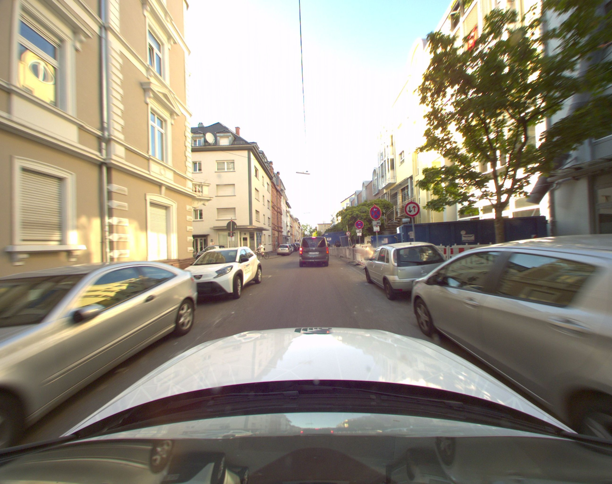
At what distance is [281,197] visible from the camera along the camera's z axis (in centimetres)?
5333

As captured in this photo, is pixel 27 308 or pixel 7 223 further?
pixel 7 223

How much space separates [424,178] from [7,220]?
37.4 feet

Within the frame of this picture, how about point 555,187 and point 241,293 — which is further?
point 555,187

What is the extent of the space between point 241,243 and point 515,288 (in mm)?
26715

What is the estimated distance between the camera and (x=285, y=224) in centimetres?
5970

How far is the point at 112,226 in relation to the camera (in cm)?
744

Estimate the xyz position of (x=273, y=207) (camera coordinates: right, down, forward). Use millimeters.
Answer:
(-6360, -5589, 39704)

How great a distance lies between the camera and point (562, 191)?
9.14 meters

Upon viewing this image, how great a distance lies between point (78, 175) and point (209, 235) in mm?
20105

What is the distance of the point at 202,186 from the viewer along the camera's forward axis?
13.0 meters

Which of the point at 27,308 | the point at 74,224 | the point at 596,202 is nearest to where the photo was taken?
the point at 27,308

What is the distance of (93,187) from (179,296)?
596cm

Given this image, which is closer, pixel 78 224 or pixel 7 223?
pixel 7 223

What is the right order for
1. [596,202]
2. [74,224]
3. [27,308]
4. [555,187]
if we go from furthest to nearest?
[555,187]
[596,202]
[74,224]
[27,308]

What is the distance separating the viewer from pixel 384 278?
6.50m

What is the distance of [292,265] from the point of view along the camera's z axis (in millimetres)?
16285

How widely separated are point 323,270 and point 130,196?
885 centimetres

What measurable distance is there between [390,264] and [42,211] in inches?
353

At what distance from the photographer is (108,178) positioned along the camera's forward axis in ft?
24.6

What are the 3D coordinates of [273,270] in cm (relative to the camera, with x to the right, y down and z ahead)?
(-227, 178, 1399)

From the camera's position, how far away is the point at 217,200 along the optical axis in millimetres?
26149

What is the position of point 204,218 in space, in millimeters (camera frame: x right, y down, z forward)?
(-11924, -2461, 25758)
